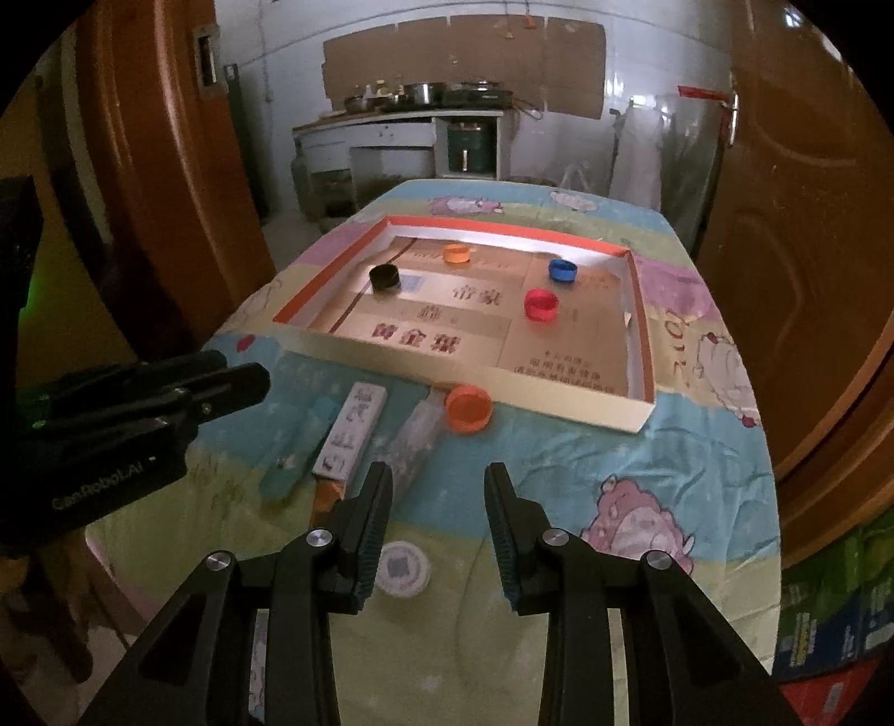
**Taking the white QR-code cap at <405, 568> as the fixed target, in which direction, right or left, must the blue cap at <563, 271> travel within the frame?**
Left

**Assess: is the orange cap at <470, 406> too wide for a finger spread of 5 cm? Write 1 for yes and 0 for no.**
0

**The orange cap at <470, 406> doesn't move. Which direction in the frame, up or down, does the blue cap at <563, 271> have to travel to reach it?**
Down

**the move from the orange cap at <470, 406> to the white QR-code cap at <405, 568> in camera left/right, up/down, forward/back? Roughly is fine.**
Left by 4 cm, down by 8 cm, back by 7 cm

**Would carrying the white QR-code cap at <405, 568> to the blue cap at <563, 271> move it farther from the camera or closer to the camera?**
Farther

